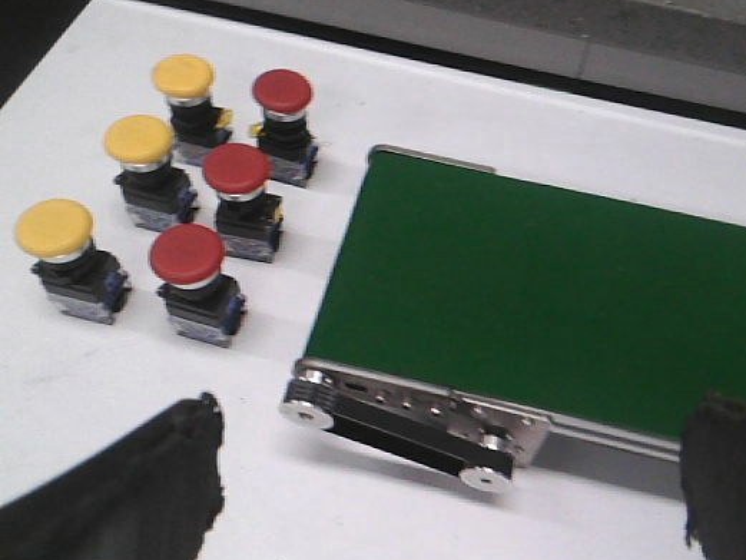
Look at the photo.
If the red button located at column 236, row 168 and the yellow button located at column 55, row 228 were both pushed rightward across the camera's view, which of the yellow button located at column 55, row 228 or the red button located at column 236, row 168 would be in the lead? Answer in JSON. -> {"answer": "the red button"}
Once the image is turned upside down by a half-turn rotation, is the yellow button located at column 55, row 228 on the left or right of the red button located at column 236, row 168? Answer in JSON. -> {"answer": "right"}
